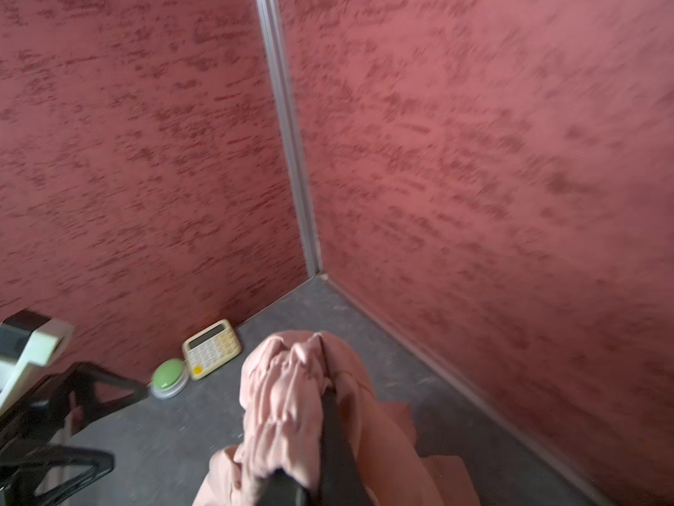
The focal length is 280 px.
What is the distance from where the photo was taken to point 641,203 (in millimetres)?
304

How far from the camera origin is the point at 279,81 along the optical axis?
0.653 m

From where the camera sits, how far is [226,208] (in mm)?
696

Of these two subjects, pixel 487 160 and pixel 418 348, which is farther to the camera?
pixel 418 348

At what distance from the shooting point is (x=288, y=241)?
86.8cm

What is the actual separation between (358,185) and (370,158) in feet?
0.249

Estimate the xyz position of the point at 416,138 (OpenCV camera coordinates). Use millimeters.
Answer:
(123, -168, 460)

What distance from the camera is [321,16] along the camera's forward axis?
0.499 metres

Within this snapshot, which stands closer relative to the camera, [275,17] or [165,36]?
[165,36]

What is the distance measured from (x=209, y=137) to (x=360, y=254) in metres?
0.442

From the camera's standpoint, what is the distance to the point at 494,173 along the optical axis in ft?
1.294

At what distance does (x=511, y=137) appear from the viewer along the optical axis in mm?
360

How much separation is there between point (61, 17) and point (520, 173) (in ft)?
2.305

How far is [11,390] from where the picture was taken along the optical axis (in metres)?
0.227

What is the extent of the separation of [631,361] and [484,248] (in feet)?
0.635

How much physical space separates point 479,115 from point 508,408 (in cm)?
49.6

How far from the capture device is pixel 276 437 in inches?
2.67

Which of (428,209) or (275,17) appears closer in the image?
(428,209)

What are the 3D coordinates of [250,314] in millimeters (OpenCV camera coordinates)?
(-277, 183, 881)

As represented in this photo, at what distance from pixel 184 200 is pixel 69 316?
1.087 feet

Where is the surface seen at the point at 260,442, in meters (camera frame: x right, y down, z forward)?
(-0.019, 0.042, 0.068)

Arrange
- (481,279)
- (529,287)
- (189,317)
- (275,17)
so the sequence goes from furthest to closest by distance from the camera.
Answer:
(189,317), (275,17), (481,279), (529,287)

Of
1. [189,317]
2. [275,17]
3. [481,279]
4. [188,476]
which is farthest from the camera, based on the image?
[189,317]
